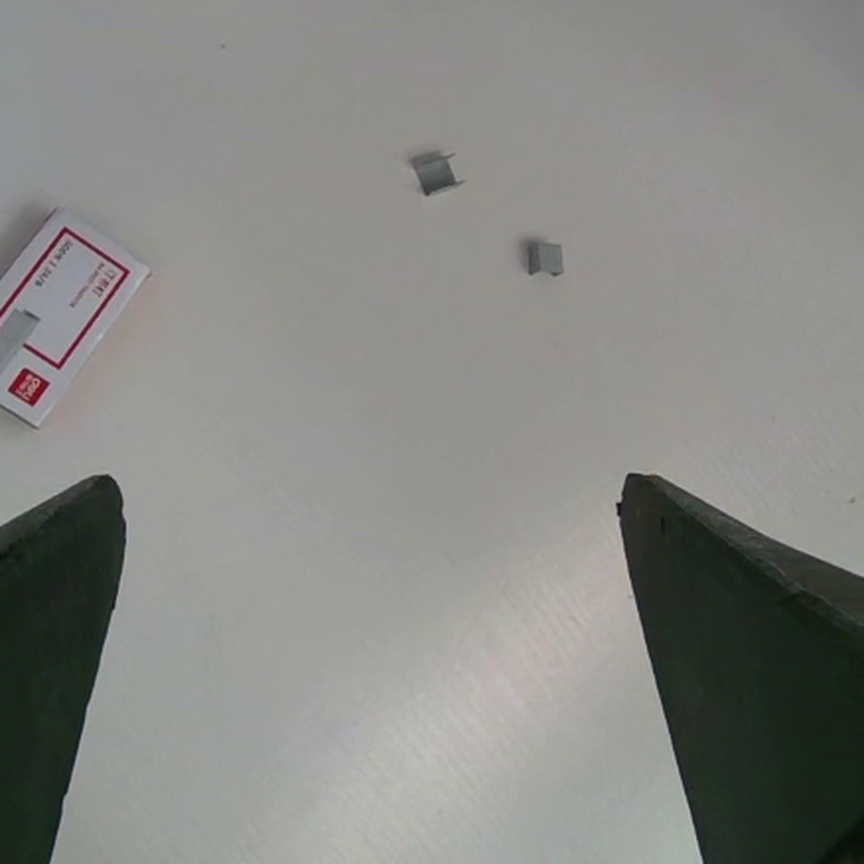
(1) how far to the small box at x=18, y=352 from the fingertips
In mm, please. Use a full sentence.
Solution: The separation between the fingertips and the small box at x=18, y=352 measures 185 mm.
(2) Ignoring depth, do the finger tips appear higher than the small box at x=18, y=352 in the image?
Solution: No.
